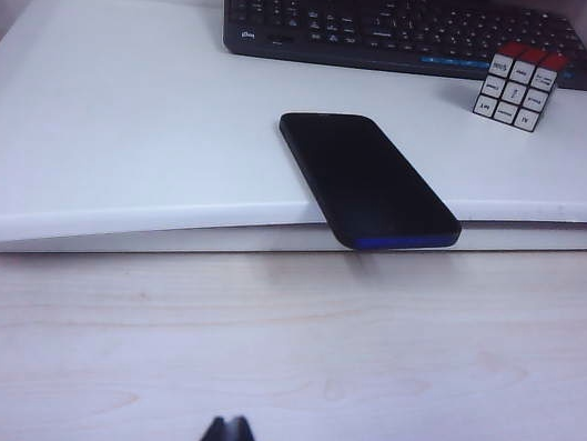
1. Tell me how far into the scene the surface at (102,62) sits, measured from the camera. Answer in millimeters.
454 millimetres
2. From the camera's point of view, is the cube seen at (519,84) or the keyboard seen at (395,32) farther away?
The keyboard
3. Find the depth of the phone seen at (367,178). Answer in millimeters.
343 millimetres
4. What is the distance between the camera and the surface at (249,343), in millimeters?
299 millimetres
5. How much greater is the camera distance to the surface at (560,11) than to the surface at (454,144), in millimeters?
317 millimetres
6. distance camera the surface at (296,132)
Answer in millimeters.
382 millimetres
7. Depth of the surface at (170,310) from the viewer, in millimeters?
308 millimetres
